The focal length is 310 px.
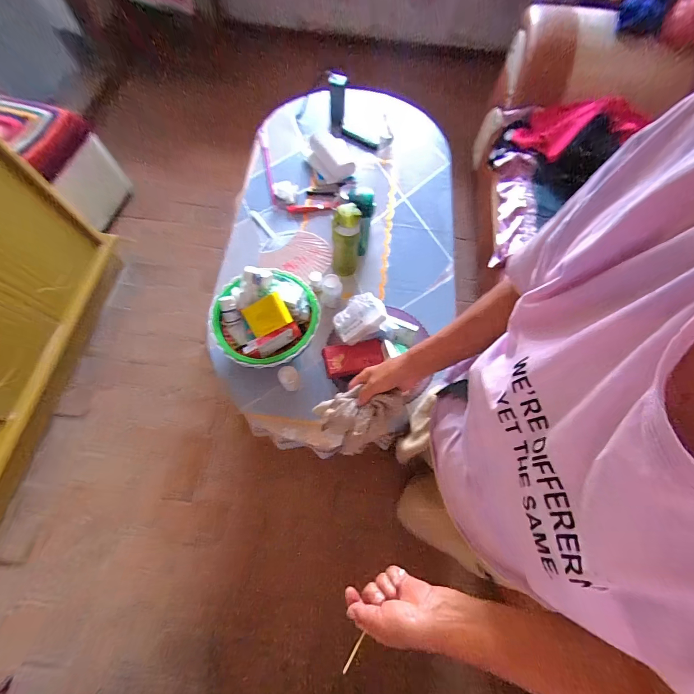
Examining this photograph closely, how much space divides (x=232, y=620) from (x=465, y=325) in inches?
44.97

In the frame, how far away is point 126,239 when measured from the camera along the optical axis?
4.876 feet

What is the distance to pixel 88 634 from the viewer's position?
1000 mm

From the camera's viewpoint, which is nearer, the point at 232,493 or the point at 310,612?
the point at 310,612

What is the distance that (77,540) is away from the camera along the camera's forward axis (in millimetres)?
1092

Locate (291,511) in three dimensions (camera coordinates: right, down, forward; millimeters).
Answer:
(-199, 598, 1124)

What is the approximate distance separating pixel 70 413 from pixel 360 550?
1.21m

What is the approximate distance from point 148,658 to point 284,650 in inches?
17.61

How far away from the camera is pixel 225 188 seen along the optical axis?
5.116 ft

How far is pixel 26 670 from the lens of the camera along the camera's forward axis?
0.92 meters

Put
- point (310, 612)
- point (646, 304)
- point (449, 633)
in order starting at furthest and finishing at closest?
point (310, 612)
point (449, 633)
point (646, 304)

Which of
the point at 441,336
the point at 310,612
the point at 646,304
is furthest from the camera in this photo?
the point at 310,612

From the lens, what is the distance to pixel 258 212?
1.00m

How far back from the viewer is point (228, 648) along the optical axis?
2.981 ft

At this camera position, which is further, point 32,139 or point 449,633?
point 32,139

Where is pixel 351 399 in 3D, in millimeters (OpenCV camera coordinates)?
(9, 86, 505)

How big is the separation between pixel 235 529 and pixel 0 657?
0.73 meters

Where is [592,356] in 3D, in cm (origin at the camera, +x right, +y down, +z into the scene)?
(14.8, 0.6, 18.6)

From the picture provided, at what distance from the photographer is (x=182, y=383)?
50.43 inches

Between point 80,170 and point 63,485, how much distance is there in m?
1.35

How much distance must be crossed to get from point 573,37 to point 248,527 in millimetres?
2242

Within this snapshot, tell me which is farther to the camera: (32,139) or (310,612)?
(32,139)

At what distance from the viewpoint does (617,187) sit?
0.666 ft
